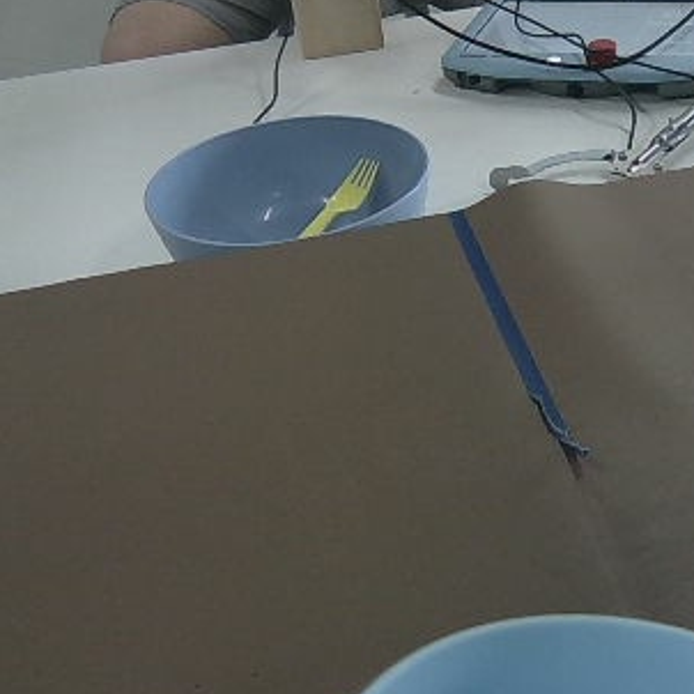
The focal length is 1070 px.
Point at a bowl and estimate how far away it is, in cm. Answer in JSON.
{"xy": [249, 187], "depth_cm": 80.0}
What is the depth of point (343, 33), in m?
1.18
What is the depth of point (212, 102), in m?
1.10
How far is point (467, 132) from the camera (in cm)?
100.2
